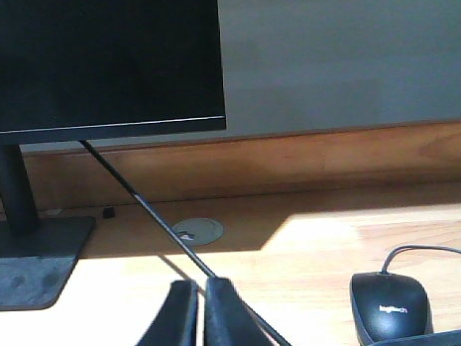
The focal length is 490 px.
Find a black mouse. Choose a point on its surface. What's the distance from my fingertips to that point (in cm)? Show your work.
Where the fingertips would meet: pixel (199, 315), depth ≈ 12.0 cm
Black mouse: pixel (390, 302), depth ≈ 40.3 cm
Ahead = object depth - fingertip depth = 40.3 - 12.0 = 28.3 cm
Right of the fingertips ≈ 15.6 cm
Down from the fingertips ≈ 5.9 cm
Straight-line distance = √(ahead² + right² + down²) = √(28.3² + 15.6² + 5.9²) = 32.8 cm
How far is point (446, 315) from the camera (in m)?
0.433
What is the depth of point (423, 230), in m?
0.558
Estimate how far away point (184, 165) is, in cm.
67.4
